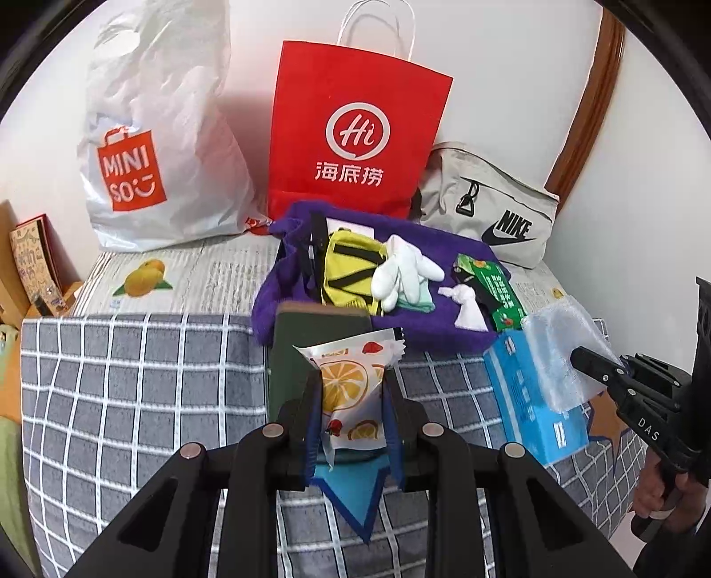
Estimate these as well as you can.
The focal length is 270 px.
Pixel column 237, row 307 and pixel column 549, row 451 differ in depth, and the closer of them is pixel column 549, row 451.
Pixel column 372, row 432 and pixel column 425, row 457 differ in depth, and the closer of them is pixel column 425, row 457.
Pixel column 500, row 136 and pixel column 582, row 361 differ in depth, and the closer of them is pixel column 582, row 361.
Pixel column 295, row 307 lies at roughly 214 mm from the camera.
